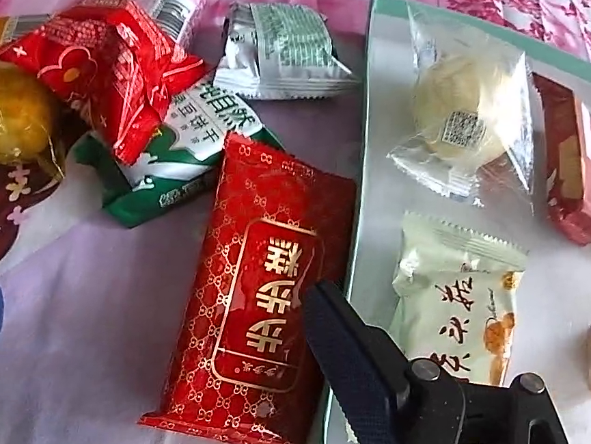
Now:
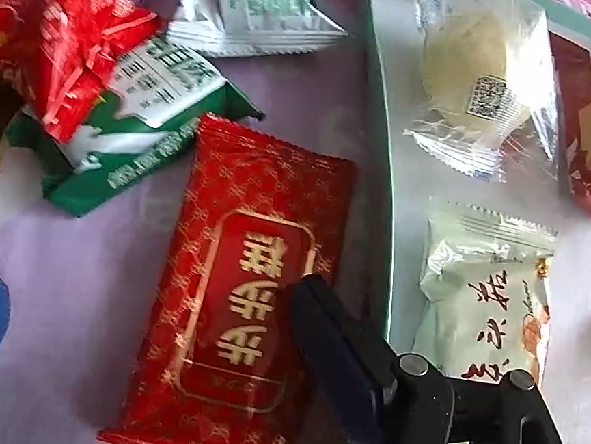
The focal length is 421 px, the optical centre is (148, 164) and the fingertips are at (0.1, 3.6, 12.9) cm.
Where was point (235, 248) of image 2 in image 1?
[259, 252]
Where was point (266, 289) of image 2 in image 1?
[285, 287]
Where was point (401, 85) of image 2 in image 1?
[391, 118]
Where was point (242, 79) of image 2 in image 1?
[273, 119]
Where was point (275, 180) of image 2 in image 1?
[291, 193]
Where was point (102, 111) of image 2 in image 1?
[159, 142]
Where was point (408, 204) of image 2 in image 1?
[388, 217]
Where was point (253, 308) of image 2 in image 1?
[275, 304]
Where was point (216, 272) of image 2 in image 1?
[244, 272]
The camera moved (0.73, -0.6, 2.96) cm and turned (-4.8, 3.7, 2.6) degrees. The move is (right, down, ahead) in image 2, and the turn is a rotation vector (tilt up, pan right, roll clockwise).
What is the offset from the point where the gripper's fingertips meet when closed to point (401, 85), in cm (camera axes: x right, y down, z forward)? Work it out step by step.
Same point in image 1: (391, 118)
Lens distortion: too large to triangulate
Estimated depth ≈ 14.6 cm
Right of the camera ≈ 10.2 cm
Down from the camera ≈ -3.2 cm
Offset = (right, down, depth) - fingertips = (10.2, -3.2, 14.6) - (0.1, 3.6, 12.9) = (10.1, -6.8, 1.7) cm
Between the fingers? no
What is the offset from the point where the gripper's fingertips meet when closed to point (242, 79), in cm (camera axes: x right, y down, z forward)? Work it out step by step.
Same point in image 1: (273, 119)
Lens distortion: small
Without the rotation = (273, 119) rotated by (4.8, -3.7, -2.6) degrees = (242, 79)
Parallax in x = 242 - 242 = 0 px, too small to triangulate
Estimated depth ≈ 16.8 cm
Right of the camera ≈ 3.9 cm
Down from the camera ≈ -3.5 cm
Offset = (right, down, depth) - fingertips = (3.9, -3.5, 16.8) - (0.1, 3.6, 12.9) = (3.8, -7.1, 3.9) cm
Between the fingers? no
